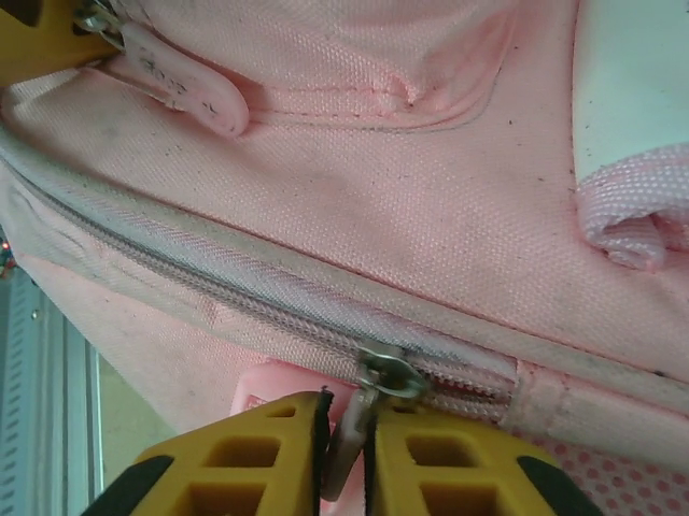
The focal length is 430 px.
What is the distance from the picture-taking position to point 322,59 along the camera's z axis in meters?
0.078

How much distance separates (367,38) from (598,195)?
4.9 centimetres

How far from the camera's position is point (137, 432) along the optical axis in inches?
11.58

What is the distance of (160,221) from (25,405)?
0.399m

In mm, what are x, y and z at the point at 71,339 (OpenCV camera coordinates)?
(-234, 73, 364)

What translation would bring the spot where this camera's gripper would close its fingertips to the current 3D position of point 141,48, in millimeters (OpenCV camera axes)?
(-46, -80, 1)

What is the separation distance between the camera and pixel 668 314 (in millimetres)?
66

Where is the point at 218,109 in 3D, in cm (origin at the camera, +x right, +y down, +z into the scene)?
(-2.5, -3.0, 8.7)

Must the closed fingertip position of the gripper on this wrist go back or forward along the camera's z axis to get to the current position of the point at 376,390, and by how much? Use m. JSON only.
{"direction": "back", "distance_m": 0.022}

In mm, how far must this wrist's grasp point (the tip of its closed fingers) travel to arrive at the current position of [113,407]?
289

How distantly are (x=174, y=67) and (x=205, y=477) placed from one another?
8.1 centimetres

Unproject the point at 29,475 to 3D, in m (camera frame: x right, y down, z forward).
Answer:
(-0.249, 0.176, 0.335)

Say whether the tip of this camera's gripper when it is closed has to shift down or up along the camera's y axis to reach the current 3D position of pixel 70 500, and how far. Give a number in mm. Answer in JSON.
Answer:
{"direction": "down", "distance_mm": 143}

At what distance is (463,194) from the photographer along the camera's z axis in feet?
0.257

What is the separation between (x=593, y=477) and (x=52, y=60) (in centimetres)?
14.0

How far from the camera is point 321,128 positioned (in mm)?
85

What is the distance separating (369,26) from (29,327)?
1.505 ft

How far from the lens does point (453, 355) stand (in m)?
0.069

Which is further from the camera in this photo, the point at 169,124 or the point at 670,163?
the point at 169,124

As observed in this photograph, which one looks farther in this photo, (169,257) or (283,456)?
(169,257)

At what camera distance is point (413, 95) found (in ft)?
0.264

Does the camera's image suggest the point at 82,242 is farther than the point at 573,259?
Yes

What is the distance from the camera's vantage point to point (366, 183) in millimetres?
81

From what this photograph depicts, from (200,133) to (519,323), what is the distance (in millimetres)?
73

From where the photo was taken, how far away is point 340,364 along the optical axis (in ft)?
0.253
